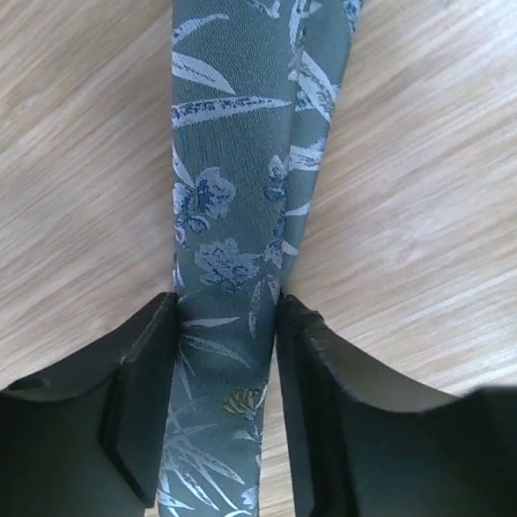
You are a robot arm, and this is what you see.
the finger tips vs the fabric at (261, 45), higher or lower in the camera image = lower
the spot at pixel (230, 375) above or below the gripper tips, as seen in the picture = below
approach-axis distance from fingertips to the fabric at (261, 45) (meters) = 0.018
